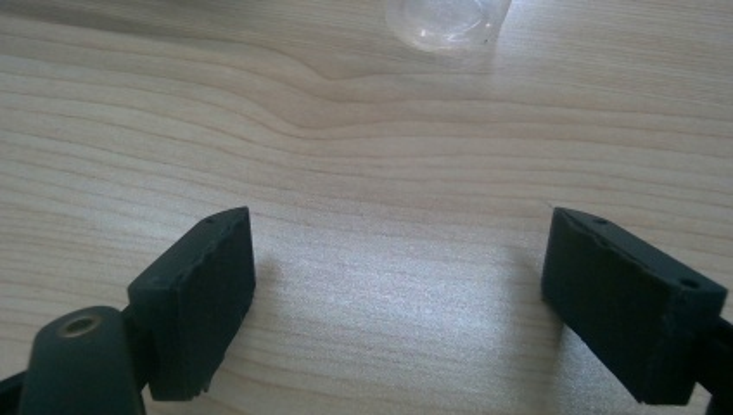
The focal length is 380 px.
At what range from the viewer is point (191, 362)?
0.206 ft

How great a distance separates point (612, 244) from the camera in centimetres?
6.9

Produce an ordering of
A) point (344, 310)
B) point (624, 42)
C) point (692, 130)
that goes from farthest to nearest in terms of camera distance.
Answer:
point (624, 42) > point (692, 130) > point (344, 310)

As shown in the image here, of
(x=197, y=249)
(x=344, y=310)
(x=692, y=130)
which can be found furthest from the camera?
(x=692, y=130)

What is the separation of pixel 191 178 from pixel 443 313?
8.8 cm

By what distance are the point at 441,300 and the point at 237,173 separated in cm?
7.4

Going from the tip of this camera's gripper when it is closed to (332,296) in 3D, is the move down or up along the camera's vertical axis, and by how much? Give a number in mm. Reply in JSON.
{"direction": "down", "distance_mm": 18}

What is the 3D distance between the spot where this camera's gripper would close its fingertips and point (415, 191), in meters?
0.014

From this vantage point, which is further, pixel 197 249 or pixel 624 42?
pixel 624 42

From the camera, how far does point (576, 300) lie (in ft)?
0.256

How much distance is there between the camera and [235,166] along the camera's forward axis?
12.2 cm

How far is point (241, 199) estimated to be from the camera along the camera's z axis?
11.6 cm

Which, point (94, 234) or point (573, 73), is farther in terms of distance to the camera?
point (573, 73)

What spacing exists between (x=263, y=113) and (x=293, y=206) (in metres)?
0.040

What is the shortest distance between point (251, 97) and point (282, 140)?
24 millimetres

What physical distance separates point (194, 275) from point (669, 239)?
4.99 inches

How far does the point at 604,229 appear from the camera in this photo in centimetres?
7.5

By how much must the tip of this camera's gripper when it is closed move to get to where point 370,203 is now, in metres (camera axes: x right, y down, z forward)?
(-0.007, -0.008, 0.003)

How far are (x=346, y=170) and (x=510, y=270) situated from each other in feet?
0.189

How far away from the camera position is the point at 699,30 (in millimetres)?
153

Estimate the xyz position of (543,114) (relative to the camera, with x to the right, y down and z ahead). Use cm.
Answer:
(6.3, -3.2, 13.2)

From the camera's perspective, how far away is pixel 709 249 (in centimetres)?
10.8

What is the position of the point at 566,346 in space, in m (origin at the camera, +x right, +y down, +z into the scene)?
(0.051, 0.036, 0.095)

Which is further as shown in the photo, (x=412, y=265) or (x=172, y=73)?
(x=172, y=73)

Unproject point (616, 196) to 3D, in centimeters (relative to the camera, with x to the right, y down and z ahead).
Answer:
(7.8, -0.3, 11.6)

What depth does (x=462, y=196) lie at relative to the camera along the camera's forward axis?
117mm

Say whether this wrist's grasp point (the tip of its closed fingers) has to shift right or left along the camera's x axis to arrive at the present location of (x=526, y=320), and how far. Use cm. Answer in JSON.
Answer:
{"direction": "right", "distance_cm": 3.3}
